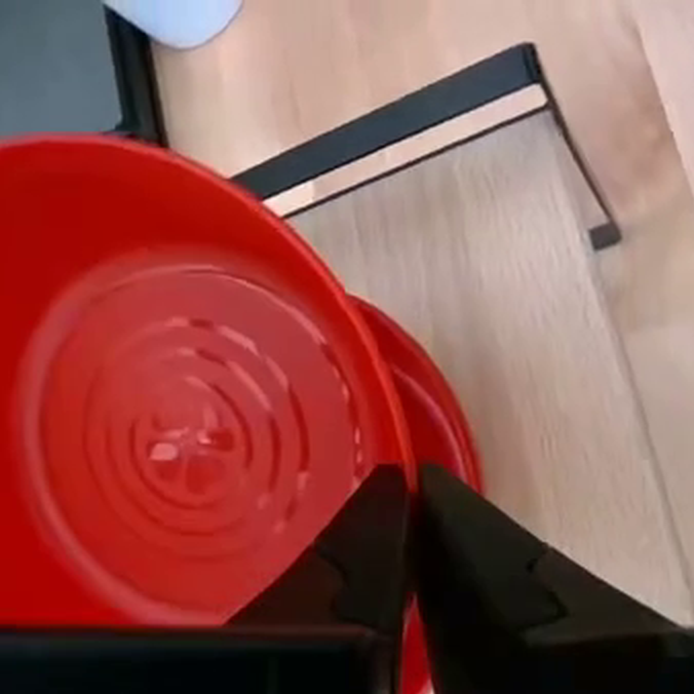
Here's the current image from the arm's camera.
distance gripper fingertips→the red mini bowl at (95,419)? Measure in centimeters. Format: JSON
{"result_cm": 8.4}
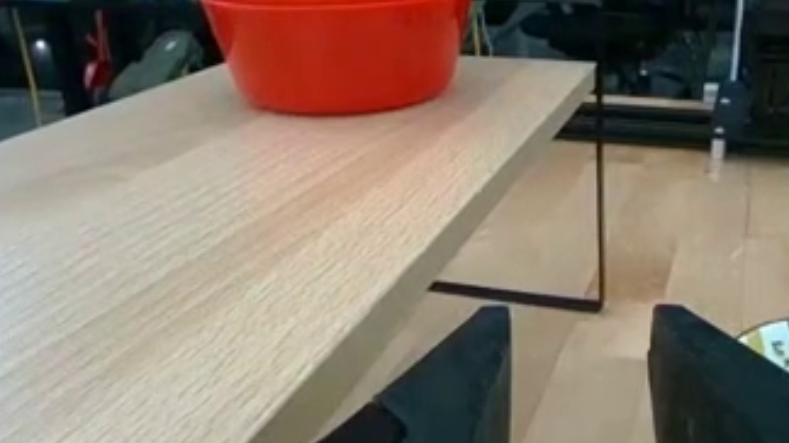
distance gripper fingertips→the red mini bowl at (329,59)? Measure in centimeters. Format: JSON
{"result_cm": 24.1}
